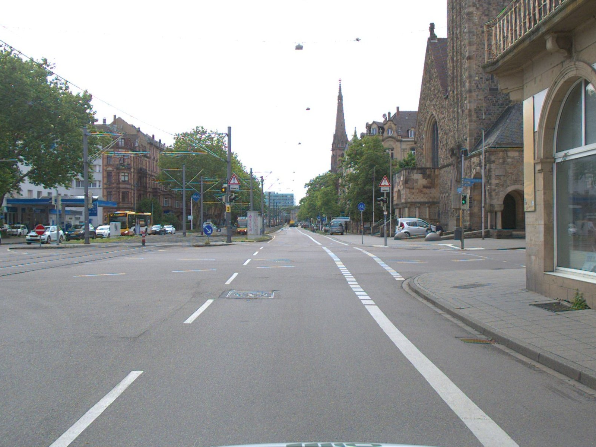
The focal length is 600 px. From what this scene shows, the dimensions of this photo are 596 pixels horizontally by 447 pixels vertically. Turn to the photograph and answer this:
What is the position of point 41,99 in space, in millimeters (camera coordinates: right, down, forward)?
(-25614, -11797, 60229)

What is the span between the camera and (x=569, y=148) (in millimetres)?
11167

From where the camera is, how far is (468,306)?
36.7 feet

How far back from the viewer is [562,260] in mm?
11673

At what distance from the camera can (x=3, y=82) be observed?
59.0m

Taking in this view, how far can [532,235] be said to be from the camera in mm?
12383

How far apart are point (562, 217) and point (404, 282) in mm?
5085

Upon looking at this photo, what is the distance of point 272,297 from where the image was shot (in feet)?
42.4

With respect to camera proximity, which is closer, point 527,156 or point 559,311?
point 559,311

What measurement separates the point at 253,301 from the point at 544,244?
19.2 ft

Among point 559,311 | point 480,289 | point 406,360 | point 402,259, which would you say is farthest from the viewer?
point 402,259

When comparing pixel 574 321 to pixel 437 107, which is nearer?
pixel 574 321

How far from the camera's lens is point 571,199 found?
1171 centimetres

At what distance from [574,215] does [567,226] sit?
1.50ft

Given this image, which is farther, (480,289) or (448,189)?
(448,189)

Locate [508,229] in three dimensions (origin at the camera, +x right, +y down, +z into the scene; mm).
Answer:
(15763, 404, 44973)

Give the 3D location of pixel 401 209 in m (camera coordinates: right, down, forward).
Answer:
(11.73, -1.52, 67.97)

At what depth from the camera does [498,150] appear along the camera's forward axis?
46983mm

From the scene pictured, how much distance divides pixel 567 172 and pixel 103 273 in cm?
1268

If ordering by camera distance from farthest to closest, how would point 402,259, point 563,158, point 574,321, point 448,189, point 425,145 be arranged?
point 425,145 → point 448,189 → point 402,259 → point 563,158 → point 574,321

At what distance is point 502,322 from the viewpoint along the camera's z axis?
9.37m

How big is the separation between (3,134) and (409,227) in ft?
131

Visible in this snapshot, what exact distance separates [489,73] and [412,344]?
7604mm
